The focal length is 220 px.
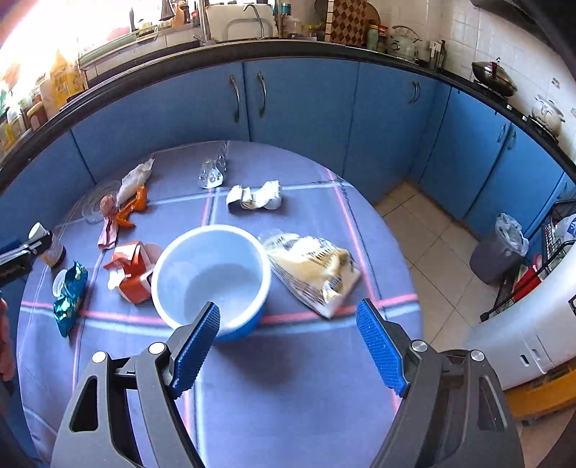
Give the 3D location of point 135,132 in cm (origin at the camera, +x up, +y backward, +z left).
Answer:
(21.9, -31.5, 29.7)

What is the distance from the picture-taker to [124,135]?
303 mm

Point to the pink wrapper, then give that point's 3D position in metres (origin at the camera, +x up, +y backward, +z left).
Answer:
(107,224), at (0.028, -0.232, 0.251)

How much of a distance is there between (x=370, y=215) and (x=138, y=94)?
0.445m

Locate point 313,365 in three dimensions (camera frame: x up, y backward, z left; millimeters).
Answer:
(-92, -150, -20)

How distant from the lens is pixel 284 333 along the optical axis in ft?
0.549

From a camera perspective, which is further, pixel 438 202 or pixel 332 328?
pixel 438 202

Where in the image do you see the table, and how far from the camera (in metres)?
(288, 377), 0.145 metres

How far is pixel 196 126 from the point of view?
0.393 meters

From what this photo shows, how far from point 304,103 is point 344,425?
2.090 feet

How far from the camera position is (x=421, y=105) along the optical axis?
77.1 cm

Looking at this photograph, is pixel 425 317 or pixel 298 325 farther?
pixel 425 317

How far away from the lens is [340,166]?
0.782 m

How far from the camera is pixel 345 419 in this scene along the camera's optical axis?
122mm

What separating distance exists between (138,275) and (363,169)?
3.029 ft

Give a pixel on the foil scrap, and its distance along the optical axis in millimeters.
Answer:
[212, 175], 284 millimeters

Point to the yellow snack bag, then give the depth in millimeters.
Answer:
(313, 270), 175 millimeters

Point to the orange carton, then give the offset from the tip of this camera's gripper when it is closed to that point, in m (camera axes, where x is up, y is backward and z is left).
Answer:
[131, 273], offset (0.009, -0.046, 0.152)

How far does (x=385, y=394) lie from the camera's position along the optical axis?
0.131m

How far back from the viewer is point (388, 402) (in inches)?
4.97

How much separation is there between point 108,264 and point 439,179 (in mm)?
1480

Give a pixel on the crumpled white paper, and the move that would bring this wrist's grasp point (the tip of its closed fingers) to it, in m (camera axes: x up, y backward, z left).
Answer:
(255,196), offset (0.094, -0.127, 0.039)
